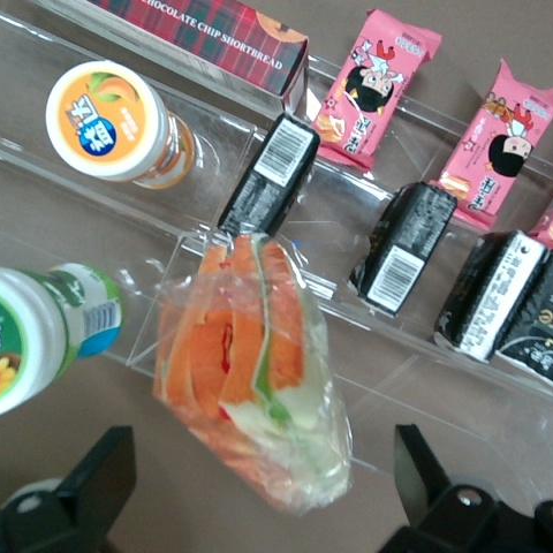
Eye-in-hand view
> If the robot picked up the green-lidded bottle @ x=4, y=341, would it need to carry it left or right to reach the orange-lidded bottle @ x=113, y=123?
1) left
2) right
2
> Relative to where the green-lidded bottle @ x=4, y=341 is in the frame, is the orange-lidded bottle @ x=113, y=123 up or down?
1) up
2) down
1
